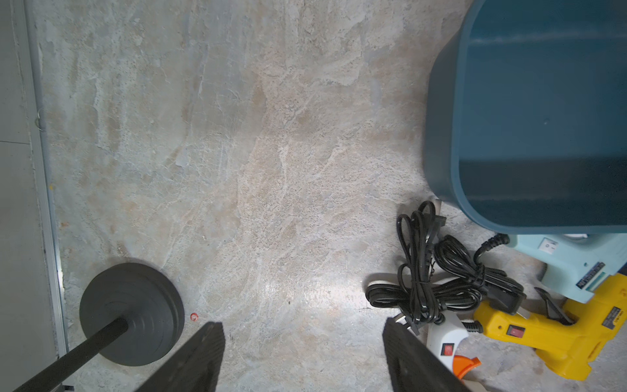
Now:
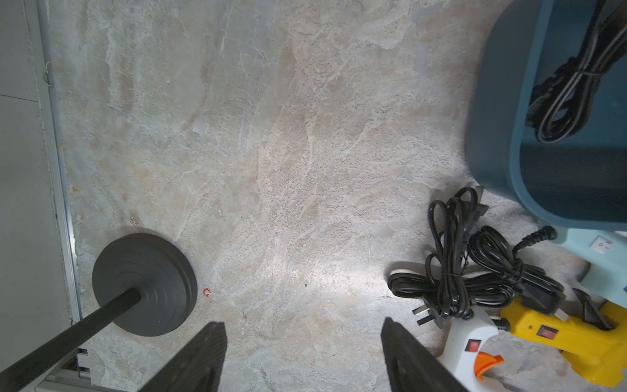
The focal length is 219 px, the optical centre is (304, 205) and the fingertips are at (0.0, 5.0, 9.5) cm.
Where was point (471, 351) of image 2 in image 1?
[446, 355]
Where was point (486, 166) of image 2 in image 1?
[437, 182]
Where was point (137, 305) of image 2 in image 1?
[125, 335]
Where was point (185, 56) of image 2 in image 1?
[167, 99]
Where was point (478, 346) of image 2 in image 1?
[452, 350]
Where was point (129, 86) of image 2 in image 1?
[116, 127]
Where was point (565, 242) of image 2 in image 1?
[516, 245]
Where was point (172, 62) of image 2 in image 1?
[155, 105]
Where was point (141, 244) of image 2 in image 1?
[128, 273]
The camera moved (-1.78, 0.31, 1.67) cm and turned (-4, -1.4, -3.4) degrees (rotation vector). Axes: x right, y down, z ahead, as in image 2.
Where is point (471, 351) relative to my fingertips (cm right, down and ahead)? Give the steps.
Same point in image 1: (446, 355)
Lens distortion: small
Corrected for the turn = (446, 355) rotated by (4, 1.4, 3.4) degrees = (439, 344)
Disparity in x = 439 - 471 = -32 px
Pixels from centre = 439 - 304 = 135 px
Depth = (focal length * move right - pixels from centre * move ahead) / disparity = (219 * (-1.78) - 135 * 1.67) / (-32) = (-389.82 - 225.45) / (-32) = -615.27 / (-32) = 19.2 cm
Right of the camera: about 14.7 cm
Down from the camera: about 12.0 cm
Offset = (right, down, depth) - fingertips = (14.7, 12.0, 19.2) - (0.0, 5.0, 9.5) = (14.7, 7.0, 9.7) cm
Is that point where the fingertips would close? no
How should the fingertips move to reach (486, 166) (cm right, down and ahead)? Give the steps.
Same point in image 1: (437, 182)
Lens distortion: small
Corrected for the turn = (437, 182) rotated by (4, 1.4, 3.4) degrees = (447, 174)
Disparity in x = 447 - 486 = -39 px
Pixels from centre = 447 - 304 = 143 px
Depth = (focal length * move right - pixels from centre * move ahead) / disparity = (219 * (-1.78) - 143 * 1.67) / (-39) = (-389.82 - 238.81) / (-39) = -628.63 / (-39) = 16.1 cm
Right of the camera: about 13.4 cm
Down from the camera: about -2.7 cm
Offset = (right, down, depth) - fingertips = (13.4, -2.7, 16.1) - (0.0, 5.0, 9.5) = (13.4, -7.7, 6.6) cm
Is that point where the fingertips would close? no
